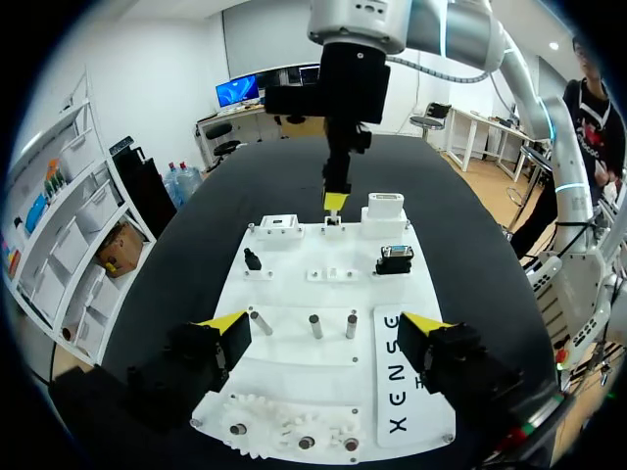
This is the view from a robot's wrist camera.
For the spot at pixel 200,133 and the spot at pixel 297,363, whose distance to the camera is larger? Reply in plain English.
Answer:
Between the spot at pixel 200,133 and the spot at pixel 297,363, the greater distance from the camera belongs to the spot at pixel 200,133.
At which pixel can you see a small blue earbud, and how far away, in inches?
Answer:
I don't see the small blue earbud anywhere in the frame.
Give the depth of the pegs at 352,324 relative to the camera. No need to be exact. Reply in plain English.
Answer:
In this image, the depth of the pegs at 352,324 is roughly 6 inches.
is the spot at pixel 199,178 closer than 50 inches to the camera
Answer:
No
